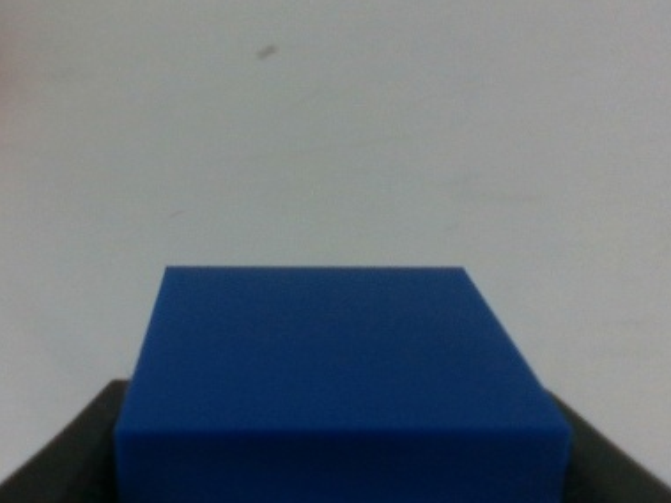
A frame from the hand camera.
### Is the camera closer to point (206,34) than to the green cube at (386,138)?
Not in the image.

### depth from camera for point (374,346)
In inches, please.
4.5

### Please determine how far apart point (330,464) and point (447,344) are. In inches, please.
1.3

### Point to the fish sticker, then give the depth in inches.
Not in frame.

